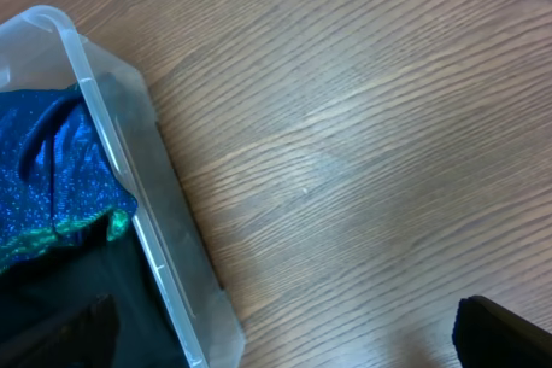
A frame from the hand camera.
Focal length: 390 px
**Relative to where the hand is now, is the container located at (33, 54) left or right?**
left

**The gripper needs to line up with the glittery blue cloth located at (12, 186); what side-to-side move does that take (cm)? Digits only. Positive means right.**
-23.8

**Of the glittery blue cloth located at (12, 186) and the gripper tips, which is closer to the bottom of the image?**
the gripper tips

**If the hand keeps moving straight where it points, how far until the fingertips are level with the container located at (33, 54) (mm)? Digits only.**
299

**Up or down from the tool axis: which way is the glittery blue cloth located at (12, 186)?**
down

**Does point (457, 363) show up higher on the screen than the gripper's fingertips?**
no

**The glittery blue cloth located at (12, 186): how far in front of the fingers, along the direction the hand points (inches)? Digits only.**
8.9

